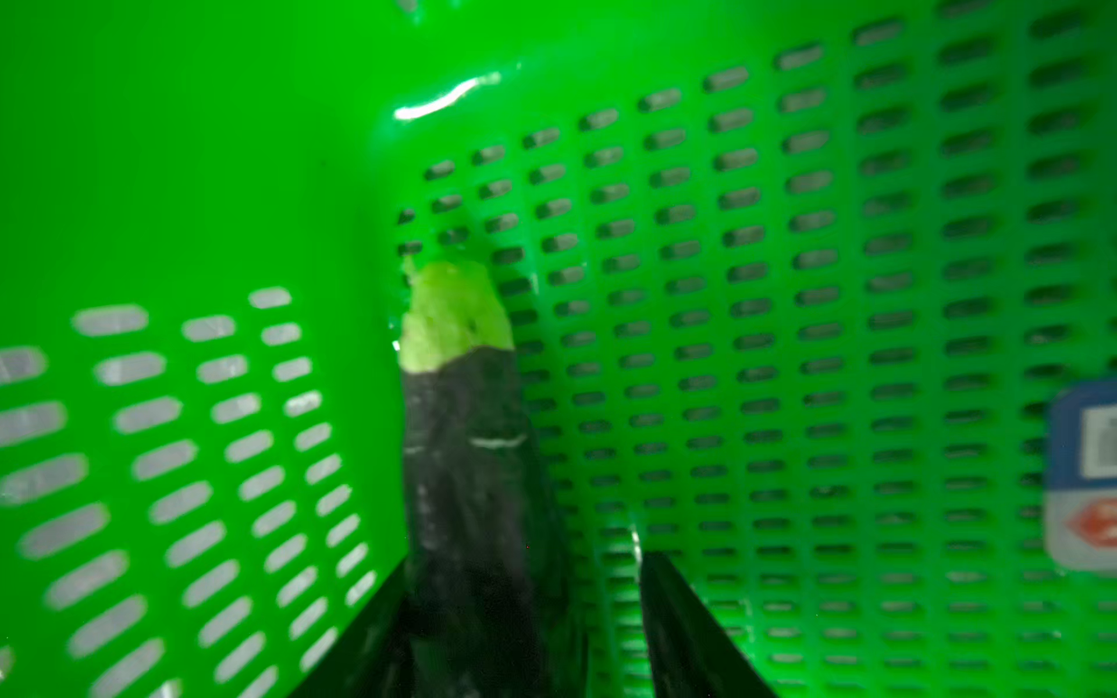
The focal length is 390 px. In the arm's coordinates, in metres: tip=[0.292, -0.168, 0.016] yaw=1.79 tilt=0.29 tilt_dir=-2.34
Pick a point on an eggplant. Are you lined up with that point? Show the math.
Eggplant: at (472, 460)
Going straight down, the gripper lands at: (540, 571)
Gap right in the image ≈ -0.010 m
Gap up in the image ≈ 0.035 m
Image right, in the arm's axes = (cos(yaw), sin(yaw)) = (cos(1.79), sin(1.79)) = (-0.217, 0.976)
Image up, in the arm's axes = (-sin(yaw), cos(yaw)) = (-0.976, -0.217)
Move = gap right × image right + gap up × image up = -0.010 × (-0.217, 0.976) + 0.035 × (-0.976, -0.217) = (-0.032, -0.017) m
Target = tip + move = (0.292, -0.168) + (-0.032, -0.017) = (0.260, -0.185) m
Length of the move = √((-0.032)² + (-0.017)²) = 0.036 m
Lined up (within 0.02 m)? 0.036 ≥ 0.02, so no
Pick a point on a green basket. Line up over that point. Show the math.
Green basket: at (786, 302)
Going straight down, the gripper lands at: (540, 571)
Gap right in the image ≈ 0.052 m
Gap up in the image ≈ 0.061 m
Image right, in the arm's axes = (cos(yaw), sin(yaw)) = (cos(1.79), sin(1.79)) = (-0.217, 0.976)
Image up, in the arm's axes = (-sin(yaw), cos(yaw)) = (-0.976, -0.217)
Move = gap right × image right + gap up × image up = 0.052 × (-0.217, 0.976) + 0.061 × (-0.976, -0.217) = (-0.071, 0.038) m
Target = tip + move = (0.292, -0.168) + (-0.071, 0.038) = (0.221, -0.130) m
Length of the move = √((-0.071)² + 0.038²) = 0.081 m
Lined up before moving (within 0.02 m)? 0.081 ≥ 0.02, so no
